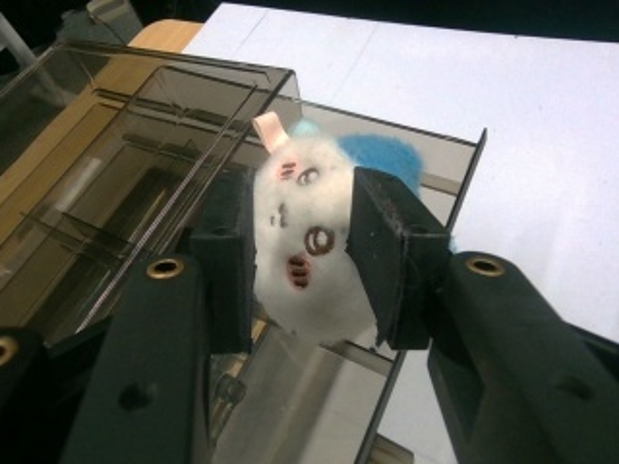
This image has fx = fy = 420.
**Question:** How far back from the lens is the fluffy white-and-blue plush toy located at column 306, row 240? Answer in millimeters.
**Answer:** 109 millimeters or so.

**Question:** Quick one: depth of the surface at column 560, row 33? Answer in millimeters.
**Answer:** 300 millimeters or so.

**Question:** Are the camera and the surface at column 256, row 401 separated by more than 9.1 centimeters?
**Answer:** yes

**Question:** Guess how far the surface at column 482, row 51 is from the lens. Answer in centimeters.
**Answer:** That's 30.1 centimeters.

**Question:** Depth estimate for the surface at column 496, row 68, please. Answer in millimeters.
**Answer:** 290 millimeters from the camera.

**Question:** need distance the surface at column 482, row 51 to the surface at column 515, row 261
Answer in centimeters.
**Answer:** Straight line: 16.6 centimeters.

